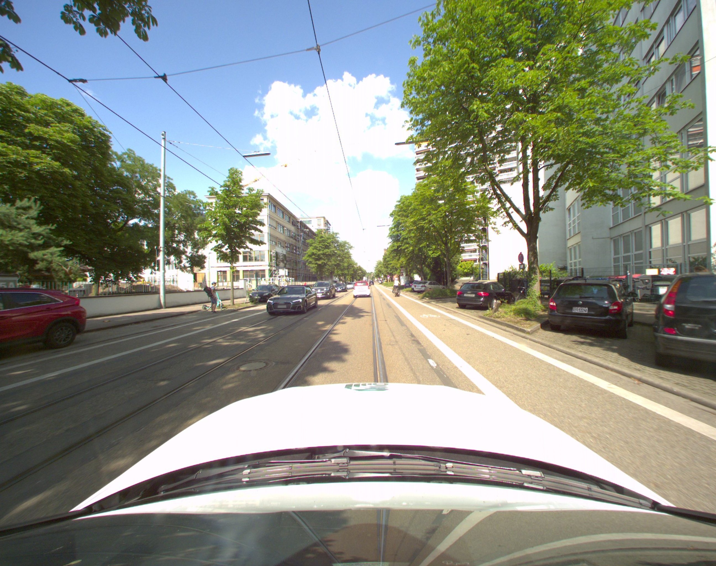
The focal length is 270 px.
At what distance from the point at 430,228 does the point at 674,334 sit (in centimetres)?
2335

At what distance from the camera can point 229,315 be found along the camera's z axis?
13969 mm

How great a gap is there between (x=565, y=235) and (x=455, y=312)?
899 inches

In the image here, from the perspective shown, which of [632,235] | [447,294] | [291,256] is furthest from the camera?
[291,256]

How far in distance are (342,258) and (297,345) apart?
177 feet

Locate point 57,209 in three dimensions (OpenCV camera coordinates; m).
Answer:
(-19.27, -4.47, 16.89)

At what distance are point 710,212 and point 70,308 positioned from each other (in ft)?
73.6

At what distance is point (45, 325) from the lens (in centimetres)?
694

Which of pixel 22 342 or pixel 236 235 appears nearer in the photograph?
pixel 22 342

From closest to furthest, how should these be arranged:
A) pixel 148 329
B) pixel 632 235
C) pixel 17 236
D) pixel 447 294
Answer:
1. pixel 148 329
2. pixel 17 236
3. pixel 632 235
4. pixel 447 294

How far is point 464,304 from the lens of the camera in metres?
13.9

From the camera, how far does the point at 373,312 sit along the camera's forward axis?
42.5ft

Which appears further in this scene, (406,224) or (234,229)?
(406,224)

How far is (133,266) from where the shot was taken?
2340 centimetres

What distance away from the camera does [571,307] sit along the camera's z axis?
7.11 metres

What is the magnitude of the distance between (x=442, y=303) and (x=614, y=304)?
10228mm

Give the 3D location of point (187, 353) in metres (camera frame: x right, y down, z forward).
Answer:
(-4.01, 1.62, 6.11)

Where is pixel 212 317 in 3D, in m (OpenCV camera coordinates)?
(-7.73, 1.81, 13.74)

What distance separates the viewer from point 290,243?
2785 inches

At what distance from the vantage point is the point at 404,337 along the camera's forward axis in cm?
726

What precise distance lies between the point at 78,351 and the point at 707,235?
2171 centimetres

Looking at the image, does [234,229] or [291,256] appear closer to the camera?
[234,229]

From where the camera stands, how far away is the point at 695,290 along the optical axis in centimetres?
438
